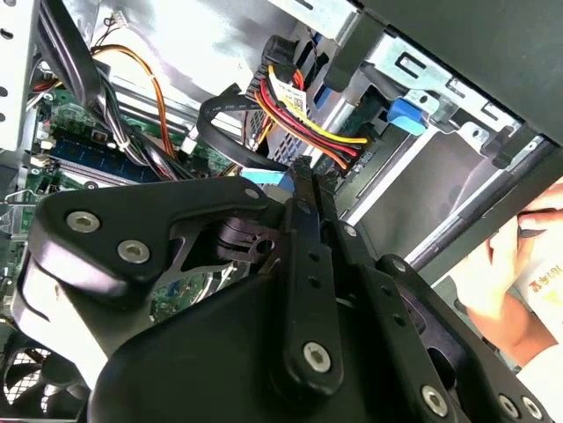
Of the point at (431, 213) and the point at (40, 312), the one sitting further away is the point at (431, 213).
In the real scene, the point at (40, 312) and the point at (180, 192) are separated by 4.2 centimeters, point to point.
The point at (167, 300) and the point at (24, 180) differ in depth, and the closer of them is the point at (24, 180).
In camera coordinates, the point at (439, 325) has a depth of 9.8 centimeters.
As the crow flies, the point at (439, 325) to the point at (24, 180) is 33.5 centimeters.
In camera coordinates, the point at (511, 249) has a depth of 38.5 centimeters.
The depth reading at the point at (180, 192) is 9.4 centimeters.
